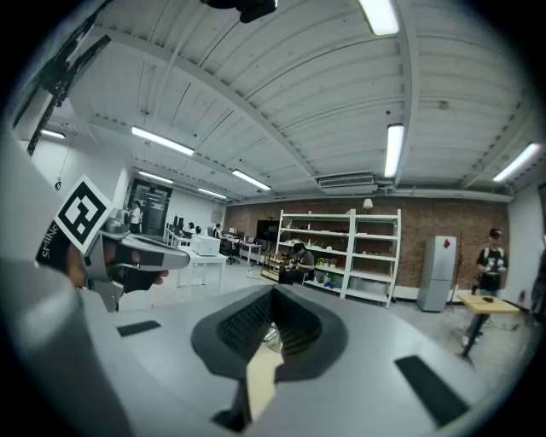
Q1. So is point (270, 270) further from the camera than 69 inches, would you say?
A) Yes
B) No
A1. A

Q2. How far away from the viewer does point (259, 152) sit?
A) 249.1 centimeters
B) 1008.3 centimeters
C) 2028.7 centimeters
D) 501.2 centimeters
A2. A

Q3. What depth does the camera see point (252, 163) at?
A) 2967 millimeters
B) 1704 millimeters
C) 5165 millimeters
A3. A

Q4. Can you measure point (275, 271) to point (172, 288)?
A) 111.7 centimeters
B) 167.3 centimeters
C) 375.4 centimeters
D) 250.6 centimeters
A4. D

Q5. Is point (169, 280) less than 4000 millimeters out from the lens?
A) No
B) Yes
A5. B

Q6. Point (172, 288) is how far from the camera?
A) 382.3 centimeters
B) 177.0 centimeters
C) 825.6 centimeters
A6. B

